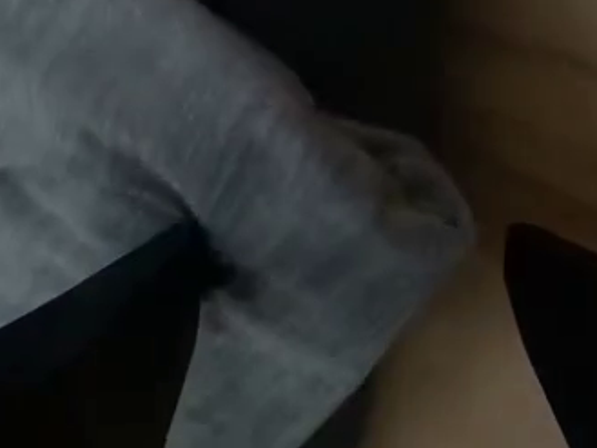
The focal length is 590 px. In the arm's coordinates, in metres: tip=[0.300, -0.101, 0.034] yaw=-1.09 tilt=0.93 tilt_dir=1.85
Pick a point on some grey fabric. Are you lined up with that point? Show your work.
Grey fabric: at (124, 124)
Spot straight below the gripper: (358, 244)
Gap right in the image ≈ -0.033 m
Gap up in the image ≈ 0.022 m
Image right, in the arm's axes = (cos(yaw), sin(yaw)) = (cos(-1.09), sin(-1.09)) = (0.462, -0.887)
Image up, in the arm's axes = (-sin(yaw), cos(yaw)) = (0.887, 0.462)
Move = gap right × image right + gap up × image up = -0.033 × (0.462, -0.887) + 0.022 × (0.887, 0.462) = (0.004, 0.039) m
Target = tip + move = (0.300, -0.101) + (0.004, 0.039) = (0.304, -0.062) m
Distance to move = √(0.004² + 0.039²) = 0.039 m
Lined up (within 0.02 m)? 0.039 ≥ 0.02, so no
